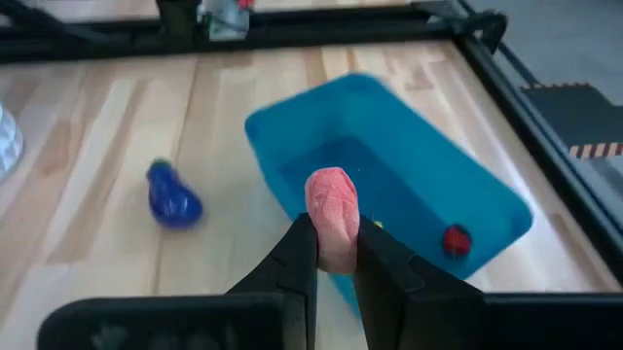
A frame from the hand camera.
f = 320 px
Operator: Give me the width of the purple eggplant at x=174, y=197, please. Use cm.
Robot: 3.2 cm
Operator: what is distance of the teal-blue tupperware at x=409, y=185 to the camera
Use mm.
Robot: 291 mm
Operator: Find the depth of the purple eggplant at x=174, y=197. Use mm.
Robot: 251 mm
